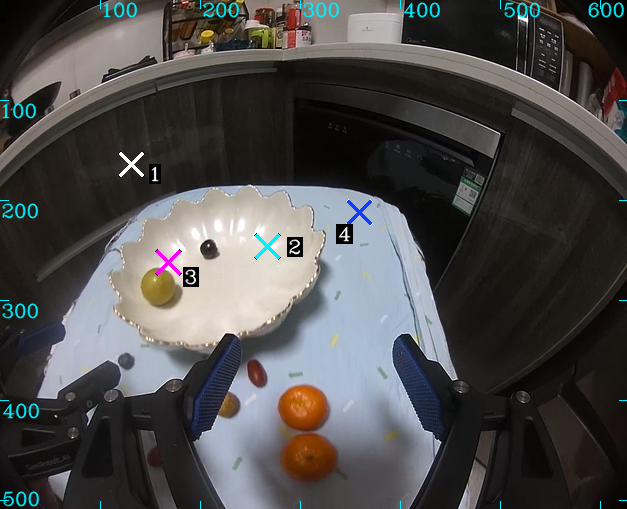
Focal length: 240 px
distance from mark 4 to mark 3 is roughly 13in
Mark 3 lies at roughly 13in from the camera.
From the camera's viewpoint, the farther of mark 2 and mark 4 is mark 4.
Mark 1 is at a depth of 18in.
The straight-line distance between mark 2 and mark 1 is 19in.
